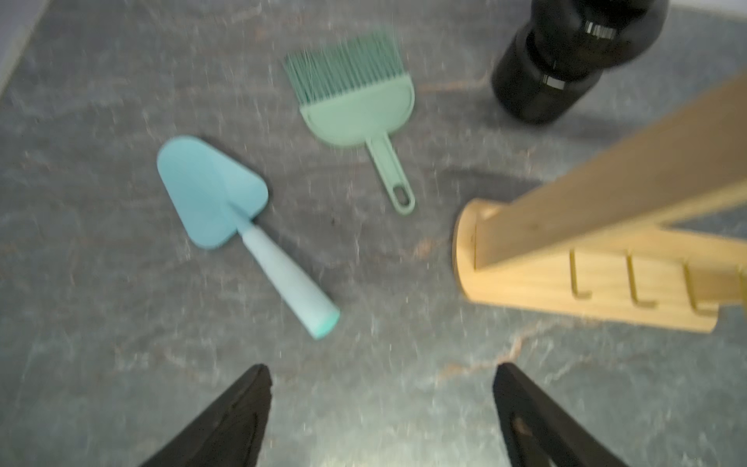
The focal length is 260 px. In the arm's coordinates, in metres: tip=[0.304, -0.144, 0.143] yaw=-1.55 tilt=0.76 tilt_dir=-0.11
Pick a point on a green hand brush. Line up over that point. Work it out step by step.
Green hand brush: pixel (356, 100)
Where the gripper would land: (359, 341)
Gap right in the image ≈ -0.006 m
Gap up in the image ≈ 0.217 m
Image right, in the arm's axes = (cos(yaw), sin(yaw)) = (cos(-1.55), sin(-1.55)) = (0.021, -1.000)
Image up, in the arm's axes = (-sin(yaw), cos(yaw)) = (1.000, 0.021)
Move = gap right × image right + gap up × image up = -0.006 × (0.021, -1.000) + 0.217 × (1.000, 0.021) = (0.217, 0.011) m
Goal = tip + move = (0.304, -0.144) + (0.217, 0.011) = (0.521, -0.133) m
Length of the move = √(0.217² + 0.011²) = 0.217 m
Lined up before moving (within 0.02 m)? 0.217 ≥ 0.02, so no
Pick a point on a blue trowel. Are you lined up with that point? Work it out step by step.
Blue trowel: pixel (218, 198)
Where the gripper would land: (359, 341)
Gap right in the image ≈ -0.126 m
Gap up in the image ≈ 0.113 m
Image right, in the arm's axes = (cos(yaw), sin(yaw)) = (cos(-1.55), sin(-1.55)) = (0.021, -1.000)
Image up, in the arm's axes = (-sin(yaw), cos(yaw)) = (1.000, 0.021)
Move = gap right × image right + gap up × image up = -0.126 × (0.021, -1.000) + 0.113 × (1.000, 0.021) = (0.110, 0.128) m
Goal = tip + move = (0.304, -0.144) + (0.110, 0.128) = (0.414, -0.016) m
Length of the move = √(0.110² + 0.128²) = 0.169 m
Lined up (within 0.02 m)? 0.169 ≥ 0.02, so no
